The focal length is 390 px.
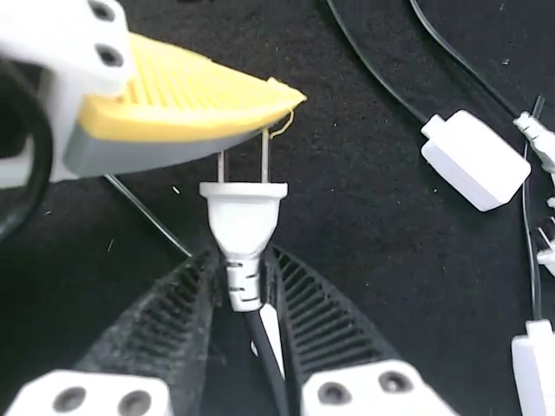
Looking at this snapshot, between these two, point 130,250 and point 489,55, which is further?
point 489,55

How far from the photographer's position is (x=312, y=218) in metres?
0.202

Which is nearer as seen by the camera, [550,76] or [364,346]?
[364,346]

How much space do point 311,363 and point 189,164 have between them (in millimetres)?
135

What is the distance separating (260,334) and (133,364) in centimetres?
5.4

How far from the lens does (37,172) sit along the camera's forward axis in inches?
2.91

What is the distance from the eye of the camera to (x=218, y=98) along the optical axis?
0.306ft

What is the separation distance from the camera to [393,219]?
0.685 feet

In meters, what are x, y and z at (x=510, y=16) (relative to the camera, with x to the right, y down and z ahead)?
(0.147, -0.115, 0.243)

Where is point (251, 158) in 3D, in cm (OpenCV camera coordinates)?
(-1.1, -2.3, 20.2)

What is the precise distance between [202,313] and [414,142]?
0.542 ft

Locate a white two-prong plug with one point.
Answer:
(244, 212)

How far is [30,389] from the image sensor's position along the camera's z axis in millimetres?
71

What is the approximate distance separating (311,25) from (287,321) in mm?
180

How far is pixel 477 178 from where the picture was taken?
19.9cm

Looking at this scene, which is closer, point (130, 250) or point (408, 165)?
point (130, 250)

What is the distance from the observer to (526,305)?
0.213m

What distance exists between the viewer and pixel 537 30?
245 millimetres
